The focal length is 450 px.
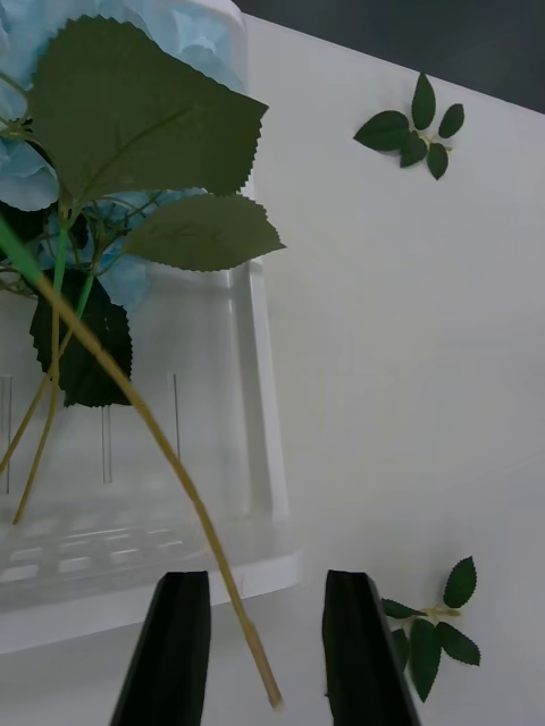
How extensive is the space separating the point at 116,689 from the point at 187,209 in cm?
30.9

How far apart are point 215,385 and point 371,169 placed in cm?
31.1

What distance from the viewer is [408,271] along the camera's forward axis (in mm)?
472

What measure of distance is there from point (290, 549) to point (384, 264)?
1.049 feet

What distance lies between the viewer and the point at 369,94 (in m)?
0.52

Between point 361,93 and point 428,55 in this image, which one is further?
point 428,55

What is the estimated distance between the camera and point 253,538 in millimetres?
286

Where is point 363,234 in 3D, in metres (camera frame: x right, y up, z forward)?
(0.097, 0.134, 0.459)

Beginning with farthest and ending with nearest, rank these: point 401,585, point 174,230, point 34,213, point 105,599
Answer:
1. point 401,585
2. point 174,230
3. point 34,213
4. point 105,599

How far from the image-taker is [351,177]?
472 mm

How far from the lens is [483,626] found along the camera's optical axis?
402 mm

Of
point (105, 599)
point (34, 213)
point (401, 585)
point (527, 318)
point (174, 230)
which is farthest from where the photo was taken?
point (527, 318)

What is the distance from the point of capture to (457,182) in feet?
1.78

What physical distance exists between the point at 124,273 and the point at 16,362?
3.67 inches

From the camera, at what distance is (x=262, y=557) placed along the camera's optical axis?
0.743ft

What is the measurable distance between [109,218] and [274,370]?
0.17 meters

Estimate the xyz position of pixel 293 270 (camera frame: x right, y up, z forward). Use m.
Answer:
(0.022, 0.086, 0.413)

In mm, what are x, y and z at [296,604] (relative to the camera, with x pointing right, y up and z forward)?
(21, -185, 339)

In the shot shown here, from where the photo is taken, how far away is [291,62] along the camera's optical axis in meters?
0.48

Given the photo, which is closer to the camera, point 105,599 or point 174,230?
point 105,599

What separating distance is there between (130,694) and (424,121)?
603 millimetres

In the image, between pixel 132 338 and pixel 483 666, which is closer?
pixel 132 338

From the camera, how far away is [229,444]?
0.34 metres
